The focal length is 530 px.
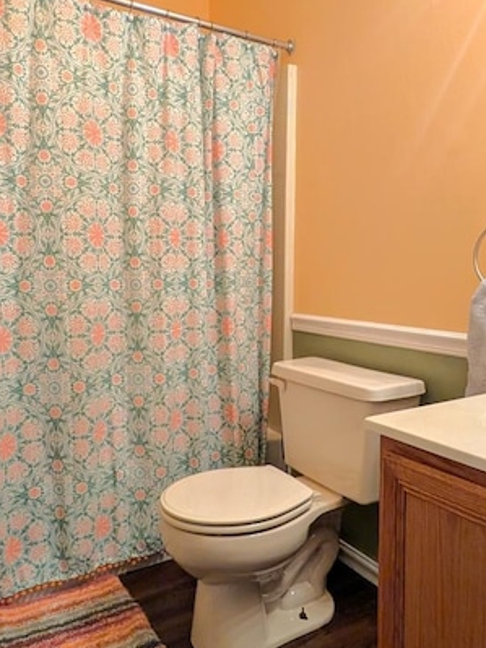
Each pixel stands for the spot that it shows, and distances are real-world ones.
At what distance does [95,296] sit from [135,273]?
0.54ft

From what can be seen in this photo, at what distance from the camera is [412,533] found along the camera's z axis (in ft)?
3.21

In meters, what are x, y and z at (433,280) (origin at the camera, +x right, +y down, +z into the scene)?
(0.56, -0.13, 1.51)

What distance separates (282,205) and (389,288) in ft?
2.23

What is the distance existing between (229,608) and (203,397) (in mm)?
754

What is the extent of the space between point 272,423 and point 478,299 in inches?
43.5

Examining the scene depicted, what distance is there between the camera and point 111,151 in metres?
1.81

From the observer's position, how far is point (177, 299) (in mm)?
1958

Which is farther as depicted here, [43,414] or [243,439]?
[243,439]

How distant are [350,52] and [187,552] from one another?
163cm

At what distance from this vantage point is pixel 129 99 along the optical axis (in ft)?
5.92

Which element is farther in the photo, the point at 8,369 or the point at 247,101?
the point at 247,101

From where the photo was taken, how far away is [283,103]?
2070 millimetres

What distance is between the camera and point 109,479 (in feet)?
6.16

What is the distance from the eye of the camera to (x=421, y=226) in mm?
1535

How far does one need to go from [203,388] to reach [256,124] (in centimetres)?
104

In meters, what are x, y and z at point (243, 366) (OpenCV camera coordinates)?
(0.01, 0.16, 2.10)

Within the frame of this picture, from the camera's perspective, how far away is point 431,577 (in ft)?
3.10

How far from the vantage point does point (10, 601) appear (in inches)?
69.6

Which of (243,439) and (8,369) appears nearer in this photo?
(8,369)

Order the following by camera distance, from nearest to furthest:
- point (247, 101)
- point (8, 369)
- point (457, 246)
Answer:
1. point (457, 246)
2. point (8, 369)
3. point (247, 101)

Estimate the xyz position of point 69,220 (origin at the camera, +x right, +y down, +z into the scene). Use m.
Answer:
(-0.56, -0.34, 1.76)

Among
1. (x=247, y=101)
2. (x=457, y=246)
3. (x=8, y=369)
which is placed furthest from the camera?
(x=247, y=101)
